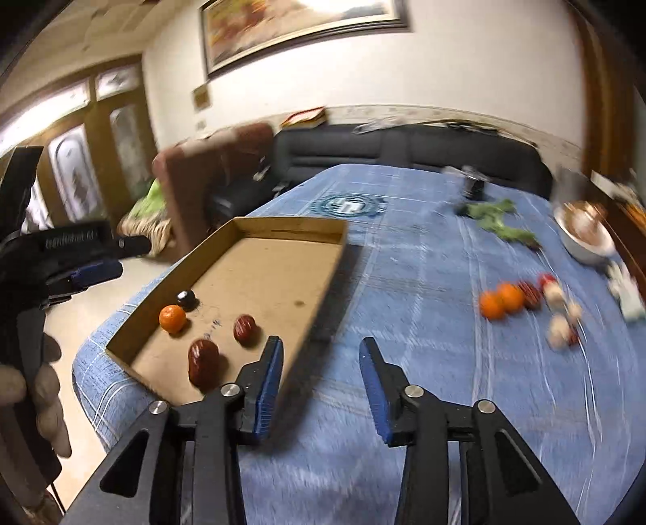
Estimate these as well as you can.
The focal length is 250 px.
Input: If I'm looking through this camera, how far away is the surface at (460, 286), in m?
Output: 0.27 meters
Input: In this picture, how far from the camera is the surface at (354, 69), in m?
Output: 1.23 meters
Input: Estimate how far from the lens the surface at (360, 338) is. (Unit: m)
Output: 0.23 meters
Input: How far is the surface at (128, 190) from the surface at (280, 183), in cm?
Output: 244 centimeters
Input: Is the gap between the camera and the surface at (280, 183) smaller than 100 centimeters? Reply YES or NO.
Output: NO
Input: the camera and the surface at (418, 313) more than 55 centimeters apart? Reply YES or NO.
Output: NO
